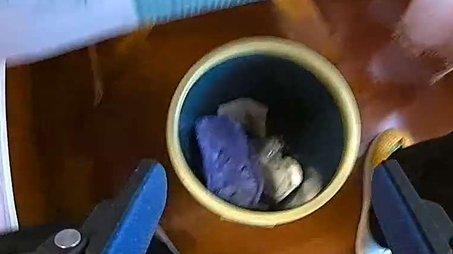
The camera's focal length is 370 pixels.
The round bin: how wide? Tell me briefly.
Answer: That'd be about 23.9 cm.
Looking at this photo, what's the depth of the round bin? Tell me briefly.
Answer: That's 56.5 cm.
